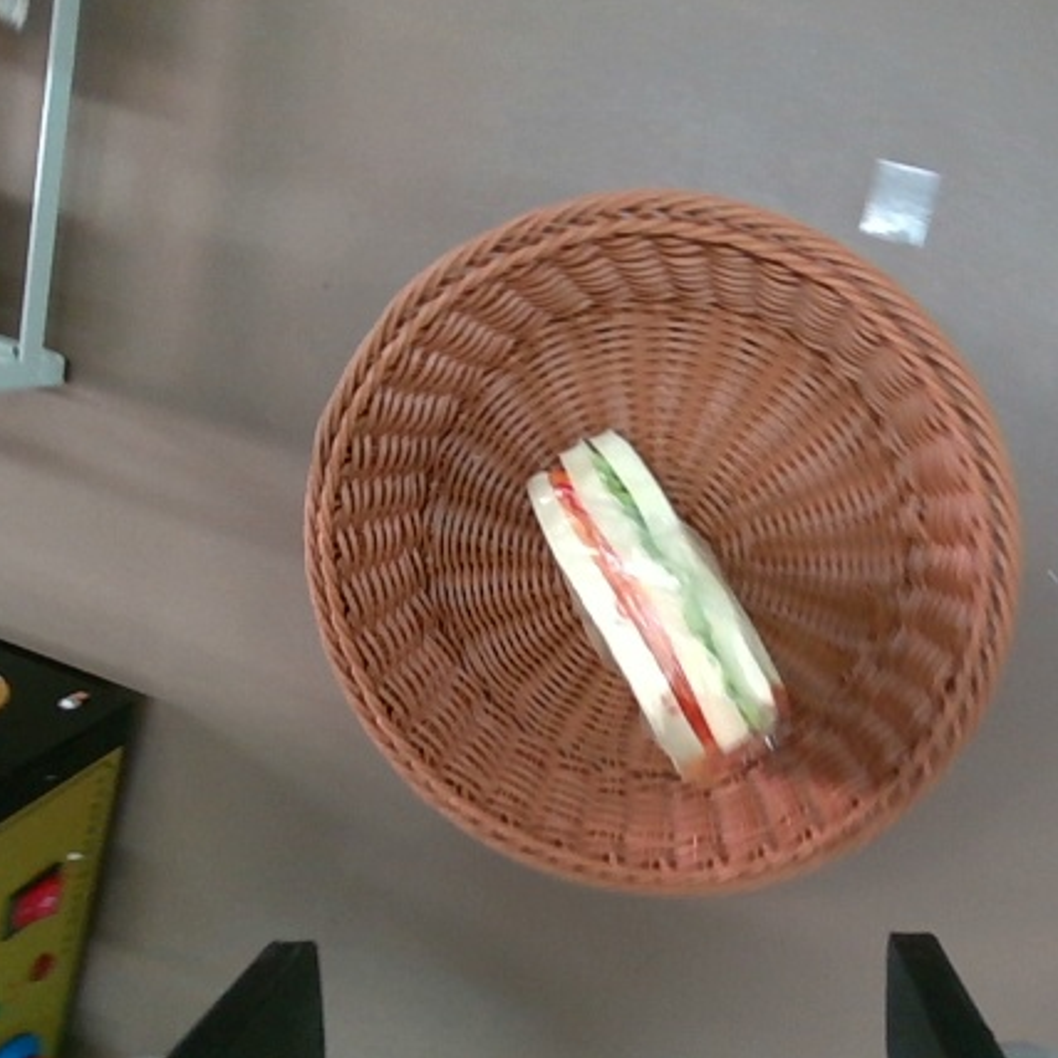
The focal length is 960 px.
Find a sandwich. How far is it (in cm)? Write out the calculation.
Location: (687, 647)
Edges: (601, 637), (715, 572)
Apparent span = √((715 - 601)² + (637 - 572)²) = 131 px
Physical span ≈ 5.0 cm
Depth = focal length · physical span / apparent span = 960 · 5.0 / 131 = 36.6 cm
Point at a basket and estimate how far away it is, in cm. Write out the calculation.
Location: (801, 410)
Edges: (308, 542), (1017, 542)
Apparent span = 1017 - 308 = 709 px
Physical span ≈ 28.9 cm
Depth = focal length · physical span / apparent span = 960 · 28.9 / 709 = 39.1 cm
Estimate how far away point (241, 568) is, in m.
0.470
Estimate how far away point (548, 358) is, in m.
0.413
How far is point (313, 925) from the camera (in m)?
0.521
